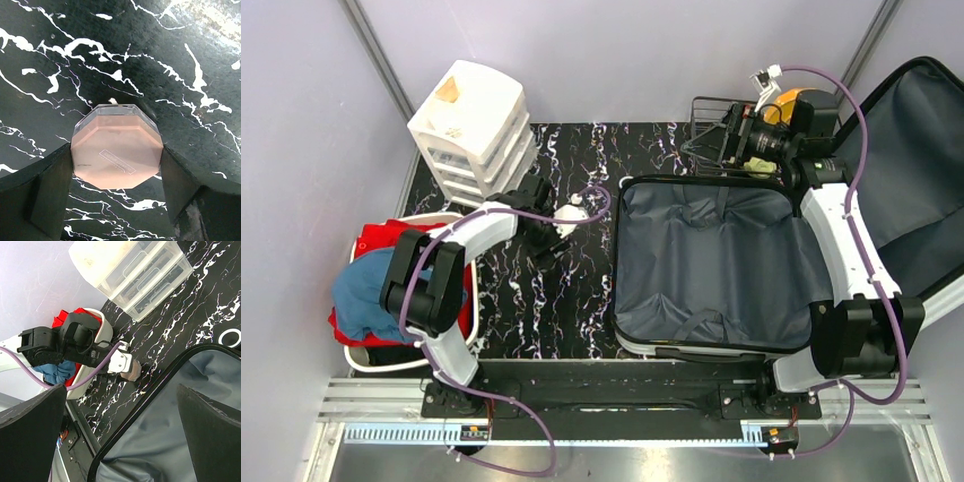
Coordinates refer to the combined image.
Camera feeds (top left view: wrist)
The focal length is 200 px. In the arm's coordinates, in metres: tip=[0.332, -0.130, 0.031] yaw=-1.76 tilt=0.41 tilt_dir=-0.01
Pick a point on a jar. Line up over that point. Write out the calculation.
Jar: pixel (115, 151)
Where the gripper would land: (116, 147)
Offset right in the picture: about 0.001 m
Offset up in the picture: about 0.009 m (measured parallel to the ground, though from here the point appears below the landing spot)
Picture right, in the arm's axes = (cos(yaw), sin(yaw)) = (cos(-1.76), sin(-1.76)) = (-0.188, -0.982)
Picture up, in the arm's axes = (-sin(yaw), cos(yaw)) = (0.982, -0.188)
Move = offset right * picture right + offset up * picture up = 0.001 * (-0.188, -0.982) + 0.009 * (0.982, -0.188) = (0.009, -0.003) m
Goal = tip + move = (0.332, -0.130) + (0.009, -0.003) = (0.341, -0.133) m
Distance to move = sqrt(0.009^2 + (-0.003)^2) = 0.009 m
Already lined up (within 0.02 m)? 0.009 < 0.02, so yes
